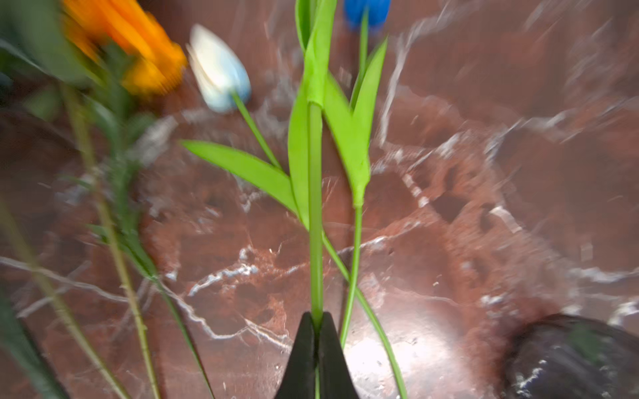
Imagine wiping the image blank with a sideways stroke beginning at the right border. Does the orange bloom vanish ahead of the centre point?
No

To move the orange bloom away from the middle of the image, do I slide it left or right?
Left

